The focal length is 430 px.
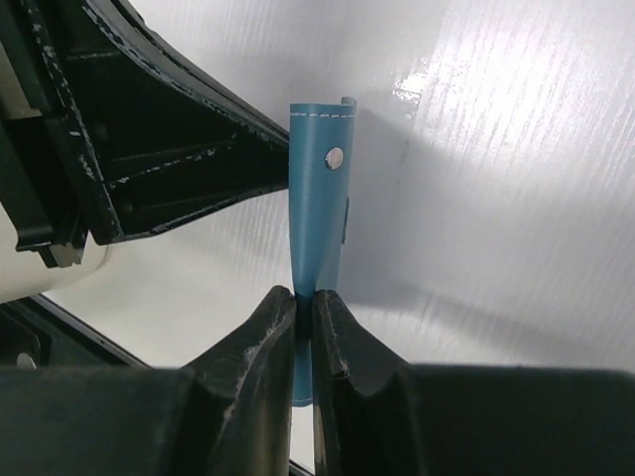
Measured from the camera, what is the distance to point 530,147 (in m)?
0.183

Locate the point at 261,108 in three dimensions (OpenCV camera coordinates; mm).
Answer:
(-30, -70, 236)

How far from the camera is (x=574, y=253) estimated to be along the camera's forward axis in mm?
182

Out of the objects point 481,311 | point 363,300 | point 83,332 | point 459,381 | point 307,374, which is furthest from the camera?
point 83,332

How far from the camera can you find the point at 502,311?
0.649 ft

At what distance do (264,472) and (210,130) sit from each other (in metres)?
0.112

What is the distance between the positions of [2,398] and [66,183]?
12.6 cm

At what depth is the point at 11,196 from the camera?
0.125 metres

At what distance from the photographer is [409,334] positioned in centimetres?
21.9

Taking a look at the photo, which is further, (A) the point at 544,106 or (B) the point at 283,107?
(B) the point at 283,107

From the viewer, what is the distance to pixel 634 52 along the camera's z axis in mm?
164

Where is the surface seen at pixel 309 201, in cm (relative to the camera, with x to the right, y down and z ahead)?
(-0.2, -1.1, 13.8)

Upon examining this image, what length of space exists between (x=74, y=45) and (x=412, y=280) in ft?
0.548

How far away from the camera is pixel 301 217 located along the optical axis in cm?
13.9

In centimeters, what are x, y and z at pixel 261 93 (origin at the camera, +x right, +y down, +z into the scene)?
(-3.0, -7.8, 23.5)

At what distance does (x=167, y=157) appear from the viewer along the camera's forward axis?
0.483 feet

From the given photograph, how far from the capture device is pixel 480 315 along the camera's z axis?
0.664ft

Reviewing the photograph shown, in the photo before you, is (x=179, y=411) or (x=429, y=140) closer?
(x=179, y=411)

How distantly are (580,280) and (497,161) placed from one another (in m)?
0.061

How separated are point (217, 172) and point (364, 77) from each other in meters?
0.095

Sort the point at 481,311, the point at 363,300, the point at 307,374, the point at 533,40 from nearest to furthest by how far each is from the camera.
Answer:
the point at 307,374, the point at 533,40, the point at 481,311, the point at 363,300

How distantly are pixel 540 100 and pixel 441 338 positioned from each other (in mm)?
116

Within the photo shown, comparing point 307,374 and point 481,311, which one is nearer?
point 307,374
